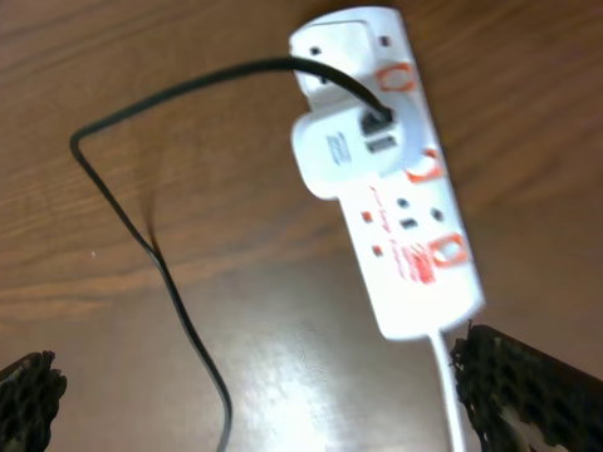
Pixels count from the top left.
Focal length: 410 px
Would you need to slide right to line up with the white adapter at <346, 150>? (Y/N)

Y

Current distance from fingertips to the socket at <403, 188>? A rough figure will do.

From the end effector fingertips to the socket at <403, 188> it is 19 cm.

What's the approach-axis offset to the white adapter at <346, 150> from the fingertips? A rough figure will do.

The axial distance from the jaws to the white adapter at <346, 150> is 15 cm.

